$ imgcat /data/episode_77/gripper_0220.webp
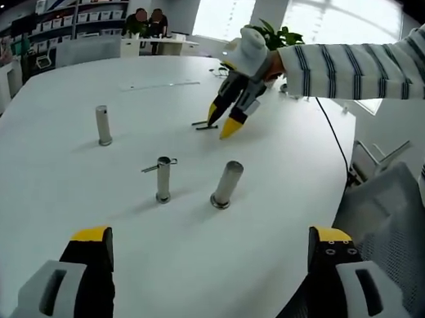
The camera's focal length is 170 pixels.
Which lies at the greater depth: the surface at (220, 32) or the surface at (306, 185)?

the surface at (220, 32)

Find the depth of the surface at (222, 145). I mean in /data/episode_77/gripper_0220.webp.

32.3 centimeters

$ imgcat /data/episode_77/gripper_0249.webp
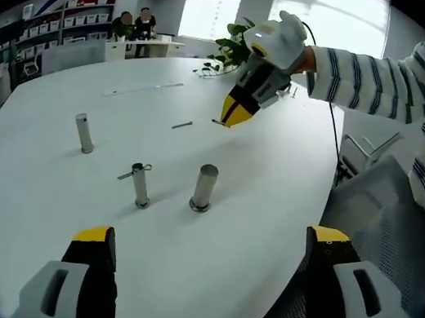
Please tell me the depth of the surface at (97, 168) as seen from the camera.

22.0 centimeters

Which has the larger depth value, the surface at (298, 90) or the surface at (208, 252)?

the surface at (298, 90)

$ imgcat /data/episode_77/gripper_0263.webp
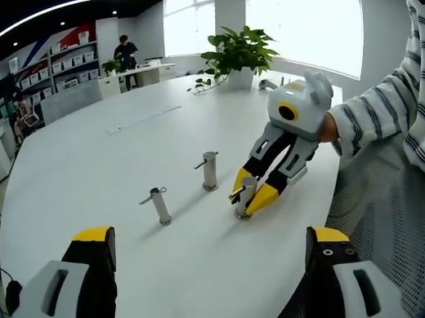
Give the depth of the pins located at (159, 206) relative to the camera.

20.8 centimeters

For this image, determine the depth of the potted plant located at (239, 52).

73.4 centimeters

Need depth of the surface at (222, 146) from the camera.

39.7 centimeters

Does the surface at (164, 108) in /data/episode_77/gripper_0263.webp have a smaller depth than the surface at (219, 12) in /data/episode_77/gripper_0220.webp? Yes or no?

yes

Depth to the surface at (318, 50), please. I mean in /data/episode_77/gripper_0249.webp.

19.3 centimeters

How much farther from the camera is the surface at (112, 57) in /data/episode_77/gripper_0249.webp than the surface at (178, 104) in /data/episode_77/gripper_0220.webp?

165.0 centimeters

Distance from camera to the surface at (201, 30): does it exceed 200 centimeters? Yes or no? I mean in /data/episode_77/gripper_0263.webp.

yes

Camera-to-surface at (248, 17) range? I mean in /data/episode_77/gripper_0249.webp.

206.3 centimeters

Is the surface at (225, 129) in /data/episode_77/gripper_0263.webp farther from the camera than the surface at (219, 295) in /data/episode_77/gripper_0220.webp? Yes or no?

yes

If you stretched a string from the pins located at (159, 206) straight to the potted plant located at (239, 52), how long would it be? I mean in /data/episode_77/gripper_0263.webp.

81.2 centimeters

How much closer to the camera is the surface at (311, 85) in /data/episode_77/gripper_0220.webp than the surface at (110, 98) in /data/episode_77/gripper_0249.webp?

14.7 centimeters

